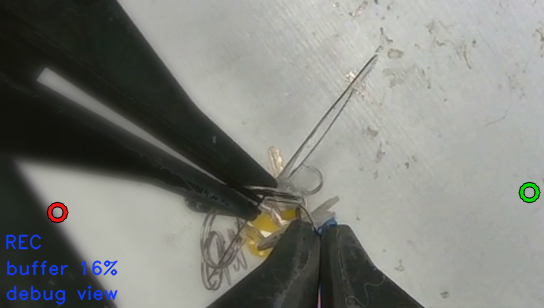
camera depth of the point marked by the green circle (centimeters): 33.2
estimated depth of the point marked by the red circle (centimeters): 36.9
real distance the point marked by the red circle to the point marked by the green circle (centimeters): 33.0
